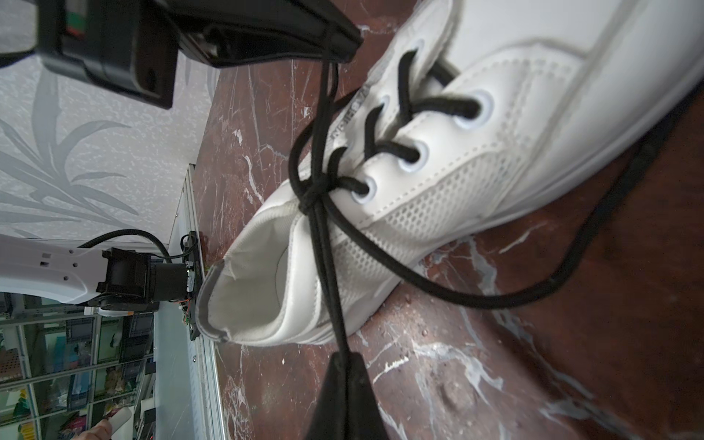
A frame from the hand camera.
what depth is the spot at pixel (x=154, y=413) at
(Unit: mm) Number only. 669
How far are the spot at pixel (x=488, y=84) and the spot at pixel (x=344, y=270) from each other? (Unit: mm) Number only. 68
Any idea how far the spot at pixel (x=154, y=413) is from the spot at pixel (x=231, y=142)? (Unit: mm) Number only. 737
What's the range from the camera to the spot at pixel (x=537, y=102)? (Unit: mm) Number only. 61
Range to the spot at pixel (x=406, y=62)? (Unit: mm) Number only. 86
Give an estimate of the distance between the spot at pixel (x=392, y=404) and the spot at pixel (x=406, y=62). (Unit: mm) Number only. 159
At what distance from the camera does the spot at pixel (x=488, y=84) appear? (Unit: mm) Number only. 66
